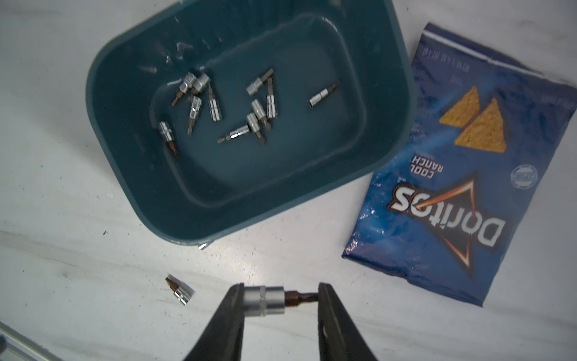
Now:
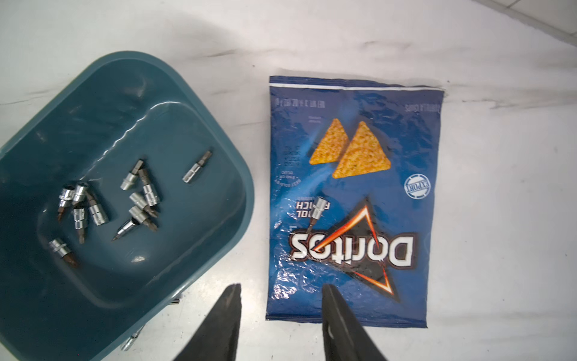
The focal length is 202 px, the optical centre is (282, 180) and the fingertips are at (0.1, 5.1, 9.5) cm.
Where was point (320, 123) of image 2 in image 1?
[460, 86]
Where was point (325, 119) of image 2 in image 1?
[465, 84]
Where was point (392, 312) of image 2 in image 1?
[459, 284]
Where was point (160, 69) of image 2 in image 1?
out of view
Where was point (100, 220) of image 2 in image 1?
[216, 116]
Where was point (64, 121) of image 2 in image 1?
out of view
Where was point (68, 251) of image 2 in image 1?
[172, 138]
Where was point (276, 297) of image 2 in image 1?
[360, 240]
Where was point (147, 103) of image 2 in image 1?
[298, 9]
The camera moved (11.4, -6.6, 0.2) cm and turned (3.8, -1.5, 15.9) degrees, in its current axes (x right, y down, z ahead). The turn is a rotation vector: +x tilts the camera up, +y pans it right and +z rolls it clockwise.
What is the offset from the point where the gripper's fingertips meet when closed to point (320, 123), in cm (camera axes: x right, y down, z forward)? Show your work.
In image 1: (460, 86)
Lens distortion: small
With the camera's turn undone = (460, 86) rotated by (-3.8, 1.5, -15.9) degrees = (432, 55)
Shift in x = 432 - 320 = 112 px
Pixels from centre = 432 - 282 = 150 px
Depth = (focal length * move right - pixels from centre * move ahead) / shift = (202 * 11.4 - 150 * 0.2) / 112 = (2302.8 - 30) / 112 = 2272.8 / 112 = 20.3 cm
Right of the camera ≈ 3.9 cm
Down from the camera ≈ -5.4 cm
Offset = (right, down, depth) - fingertips = (3.9, -5.4, 20.3) - (0.1, 5.1, 9.5) = (3.8, -10.5, 10.8) cm
Is that point where the fingertips would close? no
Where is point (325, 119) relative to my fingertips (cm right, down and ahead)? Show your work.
In image 1: (465, 84)
Lens distortion: small
With the camera's turn undone = (465, 84) rotated by (-3.8, 1.5, -15.9) degrees = (436, 52)
Shift in x = 436 - 325 = 111 px
Pixels from centre = 436 - 282 = 154 px
Depth = (focal length * move right - pixels from centre * move ahead) / shift = (202 * 11.4 - 154 * 0.2) / 111 = (2302.8 - 30.8) / 111 = 2272 / 111 = 20.5 cm
Right of the camera ≈ 4.5 cm
Down from the camera ≈ -5.7 cm
Offset = (right, down, depth) - fingertips = (4.5, -5.7, 20.5) - (0.1, 5.1, 9.5) = (4.4, -10.8, 11.0) cm
Is that point where the fingertips would close? no
